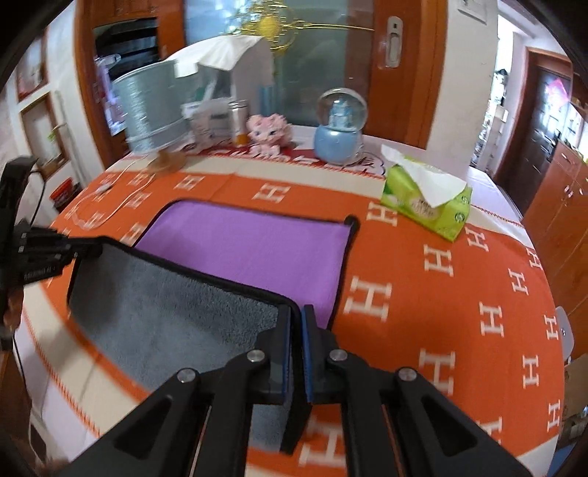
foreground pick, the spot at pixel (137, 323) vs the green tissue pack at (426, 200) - The spot at pixel (137, 323)
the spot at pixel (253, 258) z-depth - 25.3 centimetres
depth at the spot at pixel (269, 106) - 60.4 centimetres
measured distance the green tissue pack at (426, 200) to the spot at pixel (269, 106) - 59.7 centimetres
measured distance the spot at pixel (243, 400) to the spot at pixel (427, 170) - 33.7 centimetres
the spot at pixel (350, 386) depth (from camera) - 6.2 centimetres
